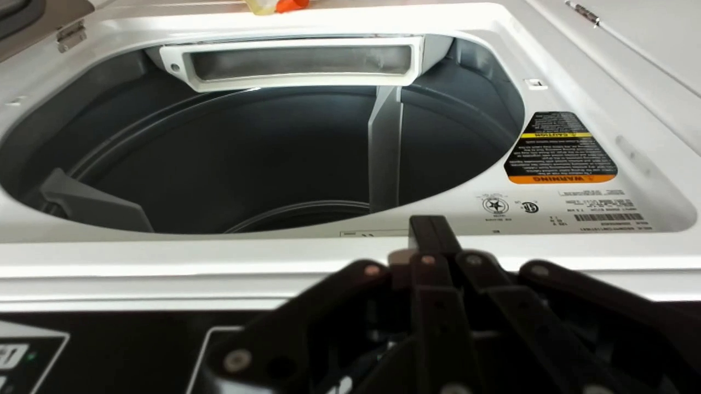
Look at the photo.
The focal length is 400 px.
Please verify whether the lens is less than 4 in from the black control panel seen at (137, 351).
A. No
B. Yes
A.
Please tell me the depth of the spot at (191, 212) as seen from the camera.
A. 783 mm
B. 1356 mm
A.
